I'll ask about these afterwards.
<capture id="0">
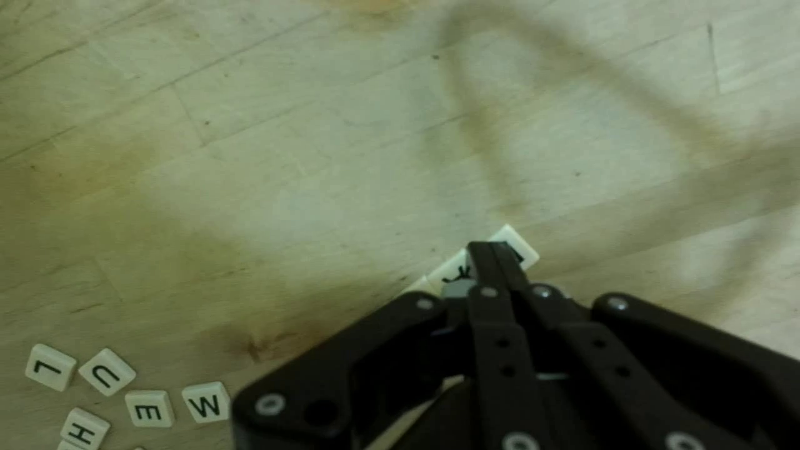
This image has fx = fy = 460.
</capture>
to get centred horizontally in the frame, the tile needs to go right.
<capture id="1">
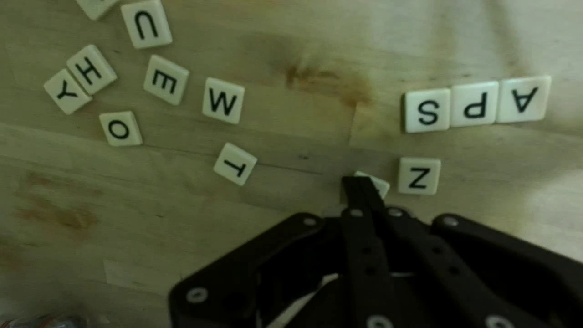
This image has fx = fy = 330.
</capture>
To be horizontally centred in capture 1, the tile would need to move right.
